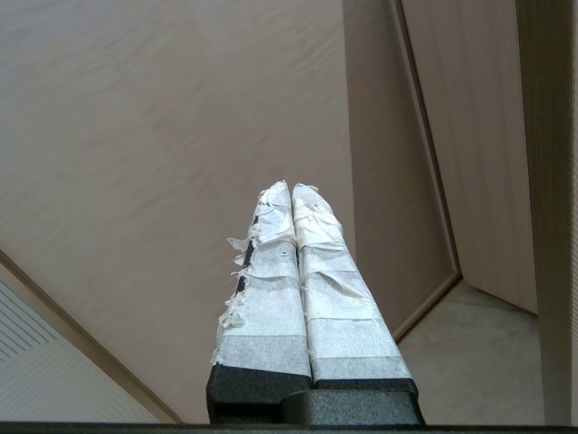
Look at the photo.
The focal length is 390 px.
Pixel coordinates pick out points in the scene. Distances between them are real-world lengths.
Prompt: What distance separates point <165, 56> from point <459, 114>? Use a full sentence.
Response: From point <165, 56> to point <459, 114> it is 17.9in.

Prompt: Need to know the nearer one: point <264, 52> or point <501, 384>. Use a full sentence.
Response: Weighing point <264, 52> against point <501, 384> for camera distance, the nearer is point <264, 52>.

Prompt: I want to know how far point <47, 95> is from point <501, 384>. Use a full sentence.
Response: distance from point <47, 95> to point <501, 384> is roughly 35.9in

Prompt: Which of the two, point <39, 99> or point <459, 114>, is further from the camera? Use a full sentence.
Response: Checking point <39, 99> against point <459, 114>, the farther from the camera turns out to be point <459, 114>.

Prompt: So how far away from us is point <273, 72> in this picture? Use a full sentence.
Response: Point <273, 72> lies at roughly 21.7in from the camera.

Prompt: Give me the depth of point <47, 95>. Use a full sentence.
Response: The camera's distance to point <47, 95> comes out to 16.0in.

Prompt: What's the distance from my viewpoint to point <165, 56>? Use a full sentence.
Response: The photo places point <165, 56> at a depth of 18.2in.

